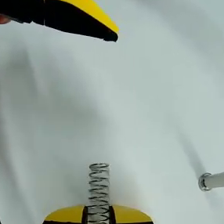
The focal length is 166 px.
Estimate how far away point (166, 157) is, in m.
0.132
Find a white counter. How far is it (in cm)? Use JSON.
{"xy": [164, 89], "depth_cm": 15.5}
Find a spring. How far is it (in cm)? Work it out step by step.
Location: (100, 181)
Edge pixels: (88, 196), (109, 196)
Size in the image = 109 - 88 = 21 px
Real size ≈ 1.6 cm
Depth = focal length · real size / size in the image = 166 · 1.6 / 21 = 12.6 cm
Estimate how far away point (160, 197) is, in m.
0.121
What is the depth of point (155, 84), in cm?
15.8
